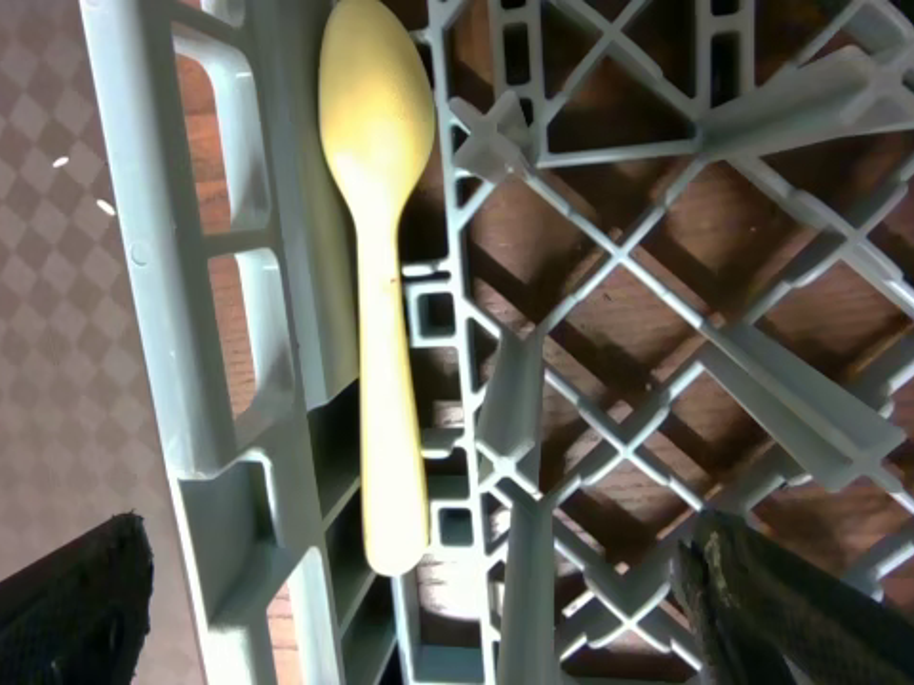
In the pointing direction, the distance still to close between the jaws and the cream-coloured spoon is 8.6 centimeters.
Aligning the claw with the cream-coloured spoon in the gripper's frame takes 0.8 centimeters left and 6.1 centimeters up.
